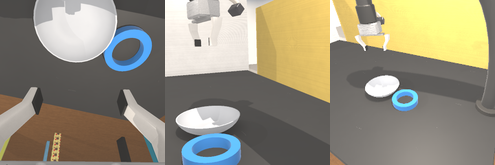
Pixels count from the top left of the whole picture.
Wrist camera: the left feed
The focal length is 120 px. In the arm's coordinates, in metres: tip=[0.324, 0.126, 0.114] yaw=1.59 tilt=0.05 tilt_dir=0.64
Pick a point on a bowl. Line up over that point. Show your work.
Bowl: at (75, 27)
Spot straight below the gripper: (79, 22)
Offset right in the picture ~ -0.009 m
Offset up in the picture ~ -0.011 m
Picture right, in the arm's axes = (cos(yaw), sin(yaw)) = (cos(1.59), sin(1.59)) = (-0.019, 1.000)
Picture up, in the arm's axes = (-sin(yaw), cos(yaw)) = (-1.000, -0.019)
Move = offset right * picture right + offset up * picture up = -0.009 * (-0.019, 1.000) + (-0.011) * (-1.000, -0.019) = (0.011, -0.009) m
Goal = tip + move = (0.324, 0.126) + (0.011, -0.009) = (0.335, 0.117) m
Length of the move = sqrt(0.011**2 + (-0.009)**2) = 0.014 m
Lined up before moving (within 0.02 m)? 0.014 < 0.02, so yes
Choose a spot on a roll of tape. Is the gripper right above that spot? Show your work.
Roll of tape: at (138, 56)
Spot straight below the gripper: (79, 22)
Offset right in the picture ~ 0.153 m
Offset up in the picture ~ -0.075 m
Picture right, in the arm's axes = (cos(yaw), sin(yaw)) = (cos(1.59), sin(1.59)) = (-0.019, 1.000)
Picture up, in the arm's axes = (-sin(yaw), cos(yaw)) = (-1.000, -0.019)
Move = offset right * picture right + offset up * picture up = 0.153 * (-0.019, 1.000) + (-0.075) * (-1.000, -0.019) = (0.072, 0.154) m
Goal = tip + move = (0.324, 0.126) + (0.072, 0.154) = (0.396, 0.280) m
Length of the move = sqrt(0.072**2 + 0.154**2) = 0.170 m
Lined up (within 0.02 m)? 0.170 >= 0.02, so no
